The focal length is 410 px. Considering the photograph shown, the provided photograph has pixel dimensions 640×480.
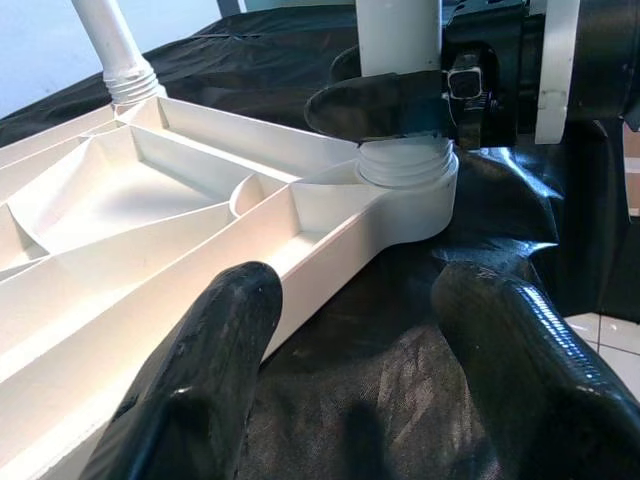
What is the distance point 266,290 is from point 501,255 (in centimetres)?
13.6

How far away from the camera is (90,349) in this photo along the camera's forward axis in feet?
0.491

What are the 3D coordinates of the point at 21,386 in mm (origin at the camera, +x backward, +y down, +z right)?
(-139, 50, -105)

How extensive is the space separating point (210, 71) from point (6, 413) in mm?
440

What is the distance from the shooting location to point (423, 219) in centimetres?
19.3

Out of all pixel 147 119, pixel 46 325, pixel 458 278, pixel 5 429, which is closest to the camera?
pixel 458 278

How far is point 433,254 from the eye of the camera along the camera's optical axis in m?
0.195

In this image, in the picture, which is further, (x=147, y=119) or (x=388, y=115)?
(x=147, y=119)

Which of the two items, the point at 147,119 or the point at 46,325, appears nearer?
the point at 46,325

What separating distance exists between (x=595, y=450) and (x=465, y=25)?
0.453ft

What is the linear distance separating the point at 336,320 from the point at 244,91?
308 millimetres

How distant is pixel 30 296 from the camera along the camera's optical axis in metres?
0.190

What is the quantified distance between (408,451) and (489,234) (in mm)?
111

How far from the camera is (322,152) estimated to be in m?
0.230

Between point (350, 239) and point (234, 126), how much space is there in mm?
158

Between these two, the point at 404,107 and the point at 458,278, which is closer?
the point at 458,278

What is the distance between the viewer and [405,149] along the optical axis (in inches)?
6.99

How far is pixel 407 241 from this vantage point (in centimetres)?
19.9

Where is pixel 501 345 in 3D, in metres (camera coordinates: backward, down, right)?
(-0.071, 0.018, 0.031)

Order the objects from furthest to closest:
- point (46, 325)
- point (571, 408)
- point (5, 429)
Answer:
point (46, 325), point (5, 429), point (571, 408)

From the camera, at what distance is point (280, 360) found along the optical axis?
0.537 ft

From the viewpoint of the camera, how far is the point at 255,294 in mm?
83

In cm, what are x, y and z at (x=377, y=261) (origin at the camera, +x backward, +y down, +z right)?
(-19.7, 1.0, 2.5)
